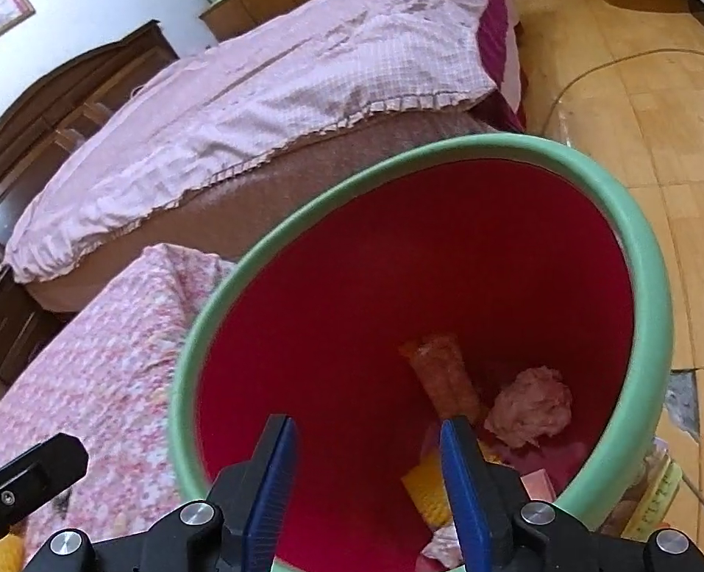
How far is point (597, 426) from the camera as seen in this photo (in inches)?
11.89

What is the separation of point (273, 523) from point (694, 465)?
2.328 ft

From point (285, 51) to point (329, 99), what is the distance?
1.982 ft

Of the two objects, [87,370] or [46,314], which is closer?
[87,370]

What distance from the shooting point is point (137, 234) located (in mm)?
1029

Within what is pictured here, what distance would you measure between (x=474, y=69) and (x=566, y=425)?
1.693 feet

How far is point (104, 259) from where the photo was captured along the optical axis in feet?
3.90

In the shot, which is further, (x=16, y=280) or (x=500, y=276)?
(x=16, y=280)

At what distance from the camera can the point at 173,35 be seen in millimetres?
2800

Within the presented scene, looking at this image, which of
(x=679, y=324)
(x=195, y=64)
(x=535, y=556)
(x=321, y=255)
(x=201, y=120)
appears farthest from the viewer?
(x=195, y=64)

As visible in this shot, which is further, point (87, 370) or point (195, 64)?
point (195, 64)

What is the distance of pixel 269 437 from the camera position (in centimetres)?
10.6

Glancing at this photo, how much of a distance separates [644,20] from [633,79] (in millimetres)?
652

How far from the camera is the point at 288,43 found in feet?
4.09

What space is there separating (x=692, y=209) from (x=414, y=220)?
0.89 m

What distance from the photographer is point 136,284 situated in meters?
0.42

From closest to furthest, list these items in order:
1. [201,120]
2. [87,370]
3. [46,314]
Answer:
[87,370] → [201,120] → [46,314]

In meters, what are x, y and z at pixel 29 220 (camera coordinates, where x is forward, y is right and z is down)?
(1.639, -1.432, -0.307)

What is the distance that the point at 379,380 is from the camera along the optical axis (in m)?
0.37

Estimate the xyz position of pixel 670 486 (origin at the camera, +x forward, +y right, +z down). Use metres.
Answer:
(0.286, 0.267, 0.166)

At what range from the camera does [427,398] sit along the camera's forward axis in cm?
39.2

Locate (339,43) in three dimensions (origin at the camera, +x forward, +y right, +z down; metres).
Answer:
(0.894, -0.032, -0.531)

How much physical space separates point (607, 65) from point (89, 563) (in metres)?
1.84
